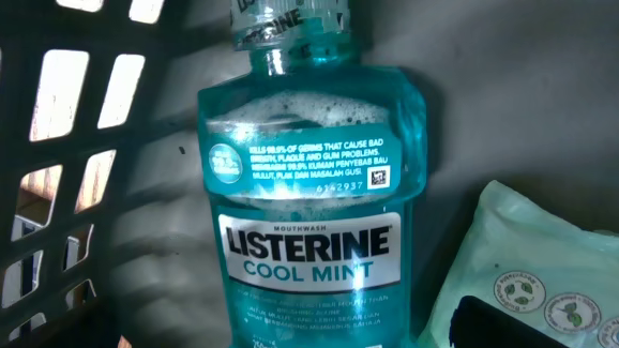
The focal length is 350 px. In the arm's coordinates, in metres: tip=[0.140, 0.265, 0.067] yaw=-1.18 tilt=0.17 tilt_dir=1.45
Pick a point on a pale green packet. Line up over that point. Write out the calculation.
Pale green packet: pixel (539, 267)
Spot straight below the gripper: (287, 283)
Offset right in the image ≈ 0.080 m
Offset up in the image ≈ 0.004 m
Image right, in the arm's axes = (cos(yaw), sin(yaw)) = (cos(-1.18), sin(-1.18)) = (0.381, -0.925)
Image up, in the arm's axes = (-sin(yaw), cos(yaw)) = (0.925, 0.381)
Move = offset right × image right + offset up × image up = 0.080 × (0.381, -0.925) + 0.004 × (0.925, 0.381) = (0.034, -0.072) m
Goal = tip + move = (0.140, 0.265) + (0.034, -0.072) = (0.174, 0.193) m
Distance to move = √(0.034² + (-0.072)²) = 0.080 m
Lined up to begin with (within 0.02 m)? 0.080 ≥ 0.02, so no
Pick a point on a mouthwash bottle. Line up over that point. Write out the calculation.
Mouthwash bottle: pixel (313, 127)
Spot straight below the gripper: (287, 283)
Offset right in the image ≈ 0.005 m
Offset up in the image ≈ 0.050 m
Image right, in the arm's axes = (cos(yaw), sin(yaw)) = (cos(-1.18), sin(-1.18)) = (0.381, -0.925)
Image up, in the arm's axes = (-sin(yaw), cos(yaw)) = (0.925, 0.381)
Move = offset right × image right + offset up × image up = 0.005 × (0.381, -0.925) + 0.050 × (0.925, 0.381) = (0.048, 0.014) m
Goal = tip + move = (0.140, 0.265) + (0.048, 0.014) = (0.188, 0.279) m
Distance to move = √(0.048² + 0.014²) = 0.050 m
Lined up to begin with (within 0.02 m)? 0.050 ≥ 0.02, so no
